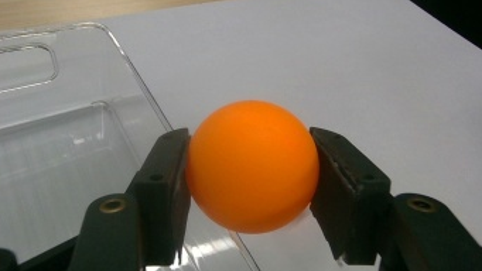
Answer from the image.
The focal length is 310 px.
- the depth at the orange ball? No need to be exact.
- 3 inches.
